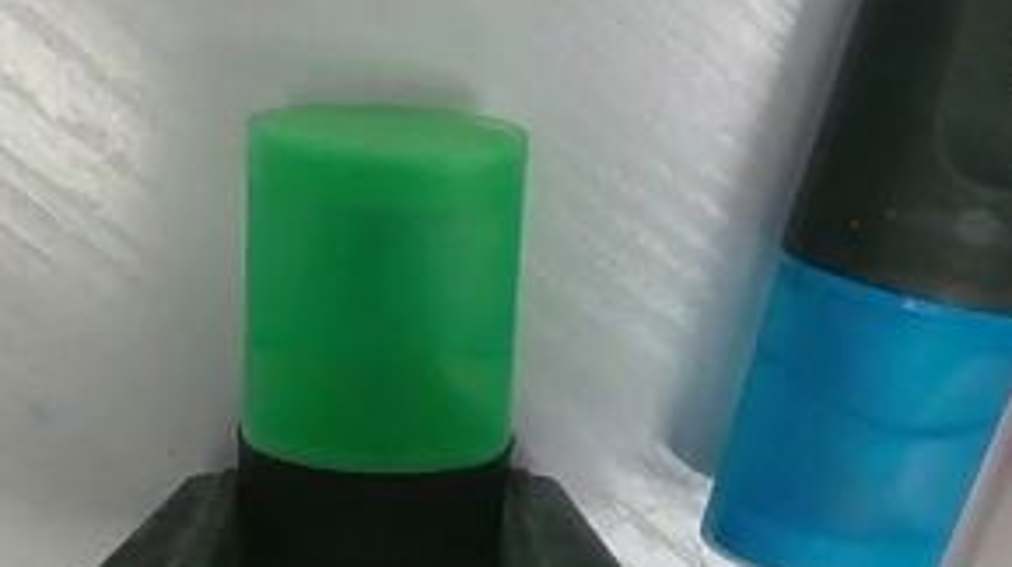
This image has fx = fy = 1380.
The bright green cap at x=386, y=208: how wide in inches? -> 1.0 inches.
